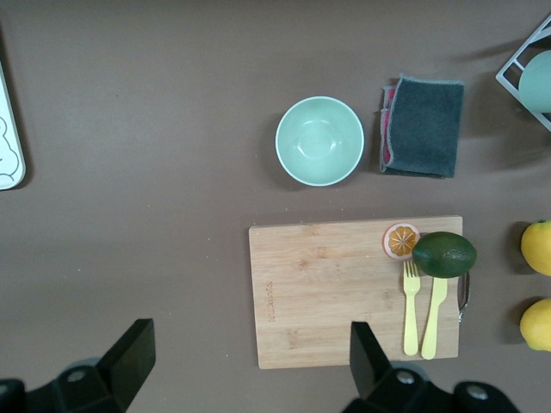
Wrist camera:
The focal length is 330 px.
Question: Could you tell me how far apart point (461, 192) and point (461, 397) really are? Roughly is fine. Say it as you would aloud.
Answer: Four hundred eighty-five millimetres.

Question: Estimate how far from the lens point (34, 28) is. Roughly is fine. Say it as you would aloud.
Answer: Four hundred seventy-six millimetres.

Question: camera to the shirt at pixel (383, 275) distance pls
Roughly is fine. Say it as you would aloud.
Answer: Not in the image.

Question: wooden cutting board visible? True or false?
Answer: True.

